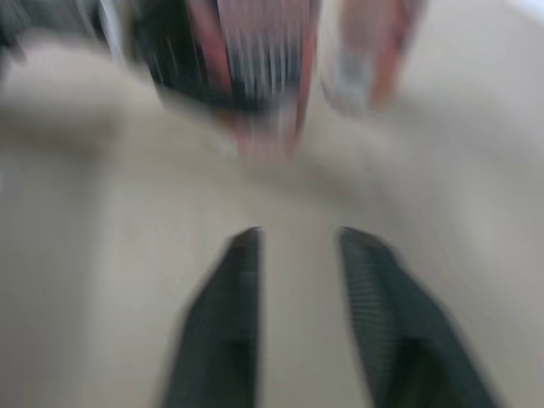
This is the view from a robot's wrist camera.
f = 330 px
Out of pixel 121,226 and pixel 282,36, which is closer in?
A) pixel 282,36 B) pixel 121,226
A) pixel 282,36
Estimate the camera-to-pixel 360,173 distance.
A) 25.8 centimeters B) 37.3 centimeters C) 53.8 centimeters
A) 25.8 centimeters
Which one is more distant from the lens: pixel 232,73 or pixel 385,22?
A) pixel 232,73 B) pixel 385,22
B) pixel 385,22
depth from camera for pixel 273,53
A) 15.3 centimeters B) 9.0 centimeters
A) 15.3 centimeters
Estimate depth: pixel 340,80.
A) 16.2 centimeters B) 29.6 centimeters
B) 29.6 centimeters
